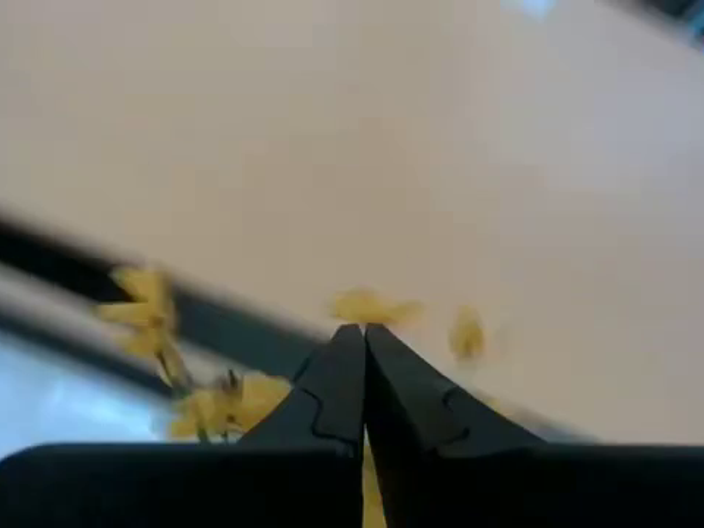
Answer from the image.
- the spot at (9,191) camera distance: 0.36 m.
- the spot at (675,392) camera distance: 0.52 m.
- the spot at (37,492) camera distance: 0.03 m.
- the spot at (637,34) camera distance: 0.77 m.
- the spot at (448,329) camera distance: 0.45 m.
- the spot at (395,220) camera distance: 0.48 m.
